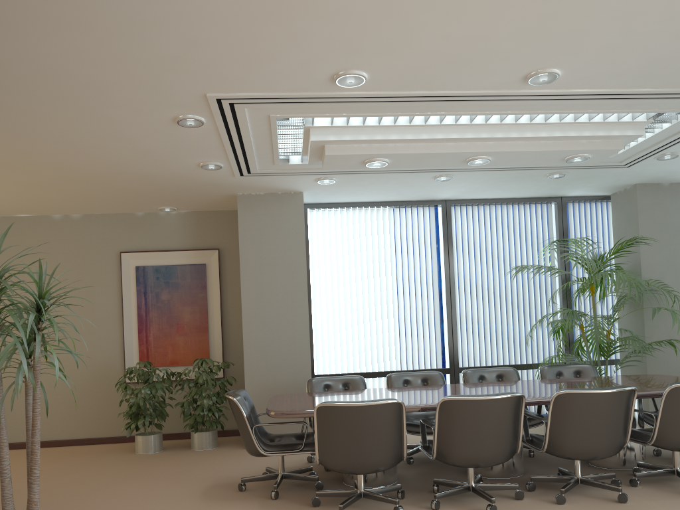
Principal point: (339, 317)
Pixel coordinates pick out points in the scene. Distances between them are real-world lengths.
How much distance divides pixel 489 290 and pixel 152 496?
5.08 meters

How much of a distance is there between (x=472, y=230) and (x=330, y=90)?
4.36 meters

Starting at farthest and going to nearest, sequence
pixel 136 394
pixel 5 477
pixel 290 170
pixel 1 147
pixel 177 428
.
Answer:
pixel 177 428, pixel 136 394, pixel 290 170, pixel 1 147, pixel 5 477

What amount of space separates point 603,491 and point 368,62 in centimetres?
364

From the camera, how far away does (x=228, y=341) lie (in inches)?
310

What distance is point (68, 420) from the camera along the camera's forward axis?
767 centimetres

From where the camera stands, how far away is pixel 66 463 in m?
6.59

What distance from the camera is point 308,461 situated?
606 centimetres

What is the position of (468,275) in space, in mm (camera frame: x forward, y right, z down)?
(8009, 1757, -566)

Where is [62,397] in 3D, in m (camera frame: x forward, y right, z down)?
(7.67, -3.64, 1.05)

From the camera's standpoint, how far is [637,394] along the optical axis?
4290mm

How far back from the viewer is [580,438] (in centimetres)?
425

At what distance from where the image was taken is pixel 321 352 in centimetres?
784

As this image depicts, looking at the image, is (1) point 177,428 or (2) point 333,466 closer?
(2) point 333,466

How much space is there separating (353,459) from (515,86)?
2.91m

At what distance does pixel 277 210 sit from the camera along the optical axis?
7036 mm

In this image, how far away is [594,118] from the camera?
5.03m

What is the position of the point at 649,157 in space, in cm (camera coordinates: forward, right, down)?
(619, 327, -169)

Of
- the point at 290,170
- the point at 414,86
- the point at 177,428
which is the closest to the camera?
the point at 414,86

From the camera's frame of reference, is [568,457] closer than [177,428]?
Yes

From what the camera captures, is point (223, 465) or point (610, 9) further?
point (223, 465)

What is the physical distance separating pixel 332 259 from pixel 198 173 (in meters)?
2.35

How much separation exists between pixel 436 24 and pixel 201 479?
4318 mm
